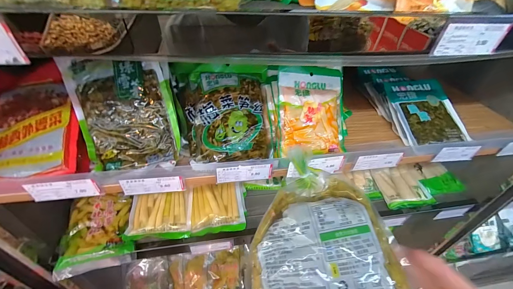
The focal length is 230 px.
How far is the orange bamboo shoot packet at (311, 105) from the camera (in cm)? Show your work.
Opposite edges: (314, 66), (314, 154)
Physical span: about 16.2 cm
Span in pixels = 154 - 66 = 88 px
Depth = focal length * physical span / span in pixels = 230 * 16.2 / 88 = 42.3 cm
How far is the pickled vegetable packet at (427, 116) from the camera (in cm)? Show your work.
Opposite edges: (384, 83), (470, 140)
Physical span: about 22.9 cm
Span in pixels = sqrt((470 - 384)^2 + (140 - 83)^2) = 103 px
Depth = focal length * physical span / span in pixels = 230 * 22.9 / 103 = 51.1 cm
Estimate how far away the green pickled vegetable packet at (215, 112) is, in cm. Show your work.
Opposite edges: (177, 112), (268, 112)
Physical span: about 16.8 cm
Span in pixels = 268 - 177 = 91 px
Depth = focal length * physical span / span in pixels = 230 * 16.8 / 91 = 42.5 cm
